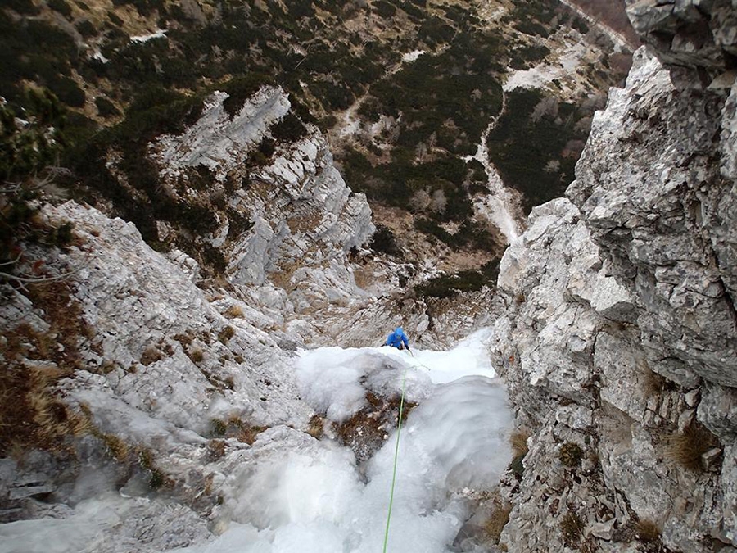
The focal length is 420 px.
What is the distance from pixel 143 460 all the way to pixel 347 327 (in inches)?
501

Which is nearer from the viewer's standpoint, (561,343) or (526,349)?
(561,343)

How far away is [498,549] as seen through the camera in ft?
23.6

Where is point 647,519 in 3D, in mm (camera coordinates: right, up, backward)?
(3470, -3027, -5254)

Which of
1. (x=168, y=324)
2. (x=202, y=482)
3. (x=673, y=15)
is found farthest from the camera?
(x=168, y=324)

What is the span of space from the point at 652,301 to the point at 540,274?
5574 millimetres

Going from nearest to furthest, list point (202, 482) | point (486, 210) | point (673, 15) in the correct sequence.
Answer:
1. point (673, 15)
2. point (202, 482)
3. point (486, 210)

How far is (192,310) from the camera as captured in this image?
10250 mm

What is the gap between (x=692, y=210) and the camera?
4152 mm

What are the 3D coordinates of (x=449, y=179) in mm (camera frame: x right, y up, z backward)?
(6329, 7646, -33125)

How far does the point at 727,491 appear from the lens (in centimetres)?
439

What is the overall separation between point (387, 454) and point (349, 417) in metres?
1.26

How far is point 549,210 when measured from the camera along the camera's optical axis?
14.1 m

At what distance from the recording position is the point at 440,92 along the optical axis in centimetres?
4009

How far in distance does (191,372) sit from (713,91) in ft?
30.7

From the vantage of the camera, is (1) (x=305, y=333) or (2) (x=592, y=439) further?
(1) (x=305, y=333)

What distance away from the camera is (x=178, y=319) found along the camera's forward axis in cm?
962

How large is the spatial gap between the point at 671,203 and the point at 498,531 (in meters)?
6.18

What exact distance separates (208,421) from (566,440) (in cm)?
667

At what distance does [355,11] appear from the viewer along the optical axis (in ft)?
149

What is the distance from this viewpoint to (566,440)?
672 cm

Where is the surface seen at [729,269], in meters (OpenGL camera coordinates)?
(3.30, 0.06, -3.87)
